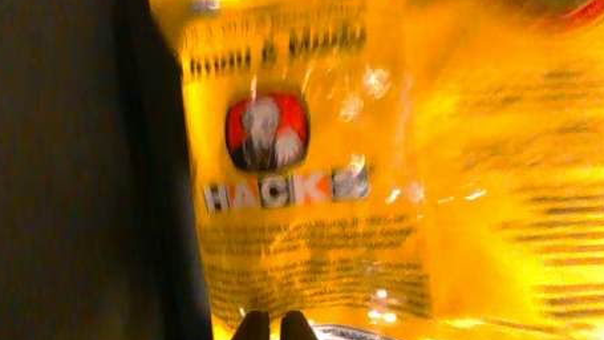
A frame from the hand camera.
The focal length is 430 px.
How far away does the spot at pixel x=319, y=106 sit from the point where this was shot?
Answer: Roughly 9.1 centimetres
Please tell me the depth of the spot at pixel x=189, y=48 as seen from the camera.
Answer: Roughly 9.5 centimetres
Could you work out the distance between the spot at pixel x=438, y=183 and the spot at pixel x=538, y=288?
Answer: Roughly 3.1 centimetres
